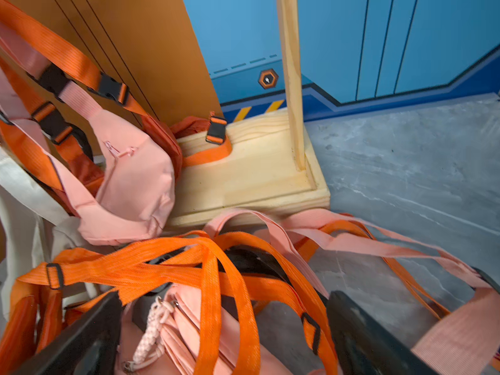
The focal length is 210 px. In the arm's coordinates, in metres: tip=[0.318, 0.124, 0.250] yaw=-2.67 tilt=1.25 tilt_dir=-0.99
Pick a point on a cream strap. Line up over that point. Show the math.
Cream strap: pixel (161, 309)
Where the gripper would land: (288, 365)
Gap right in the picture ≈ -0.140 m
Gap up in the picture ≈ 0.048 m
Picture right, in the arm's axes = (cos(yaw), sin(yaw)) = (cos(-2.67), sin(-2.67)) = (-0.891, -0.454)
Picture up, in the arm's axes = (-sin(yaw), cos(yaw)) = (0.454, -0.891)
Move = gap right × picture right + gap up × picture up = -0.140 × (-0.891, -0.454) + 0.048 × (0.454, -0.891) = (0.147, 0.021) m
Target = tip + move = (0.318, 0.124) + (0.147, 0.021) = (0.465, 0.145) m
Distance to move = √(0.147² + 0.021²) = 0.148 m
Lined up before moving (within 0.02 m)? 0.148 ≥ 0.02, so no
